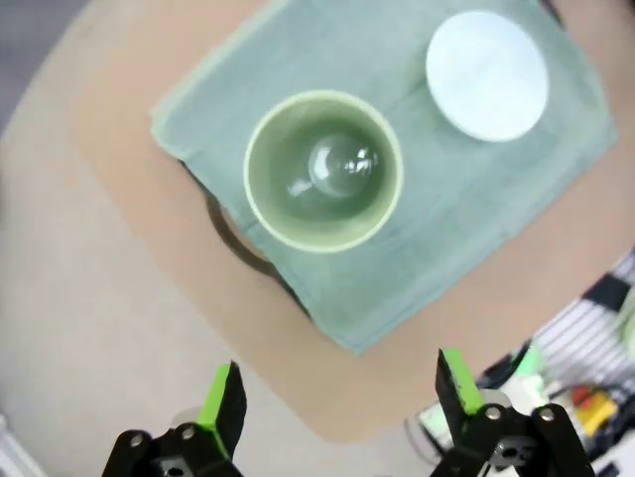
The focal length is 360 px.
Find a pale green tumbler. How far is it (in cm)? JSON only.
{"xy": [324, 164], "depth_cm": 34.6}
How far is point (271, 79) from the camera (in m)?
0.330
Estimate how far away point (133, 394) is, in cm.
124.2
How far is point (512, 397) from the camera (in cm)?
47.8
